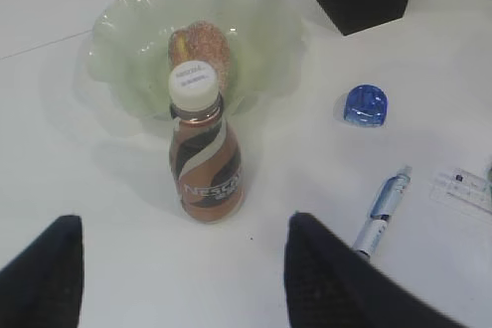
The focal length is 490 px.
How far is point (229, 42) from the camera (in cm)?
54.8
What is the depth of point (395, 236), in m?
0.40
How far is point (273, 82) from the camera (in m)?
0.47
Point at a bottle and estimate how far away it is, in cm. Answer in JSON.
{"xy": [204, 150], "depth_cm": 34.5}
